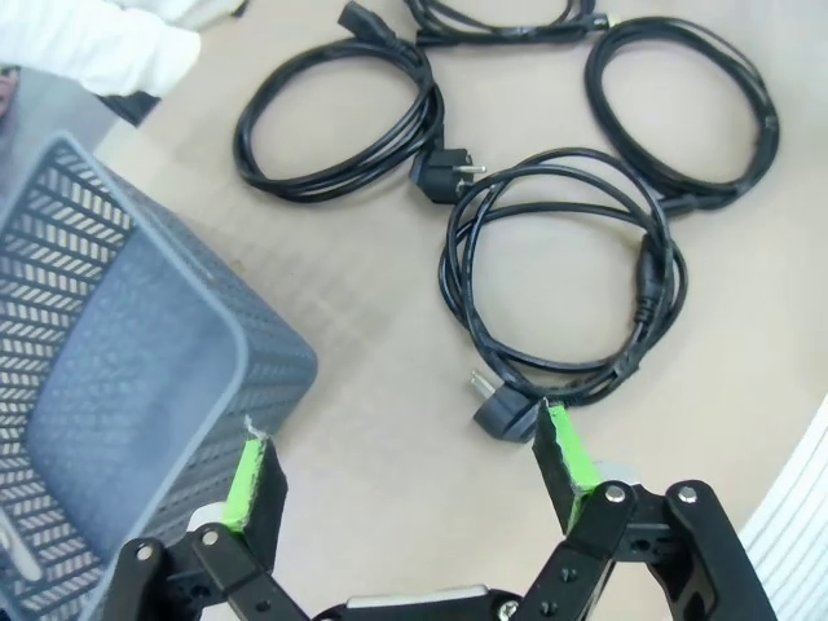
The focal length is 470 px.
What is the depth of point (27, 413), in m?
0.332
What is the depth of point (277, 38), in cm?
35.0
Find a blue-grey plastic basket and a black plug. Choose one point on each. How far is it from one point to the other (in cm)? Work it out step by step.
Blue-grey plastic basket: at (142, 352), depth ≈ 32.6 cm
Black plug: at (444, 174), depth ≈ 28.6 cm
Offset in the image plane ≈ 26.0 cm
Depth offset = 32.6 - 28.6 = 4.0 cm
Straight-line distance = √(offset in the image plane² + depth offset²) = √(26.0² + 4.0²) = 26.3 cm
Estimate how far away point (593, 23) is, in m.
0.295
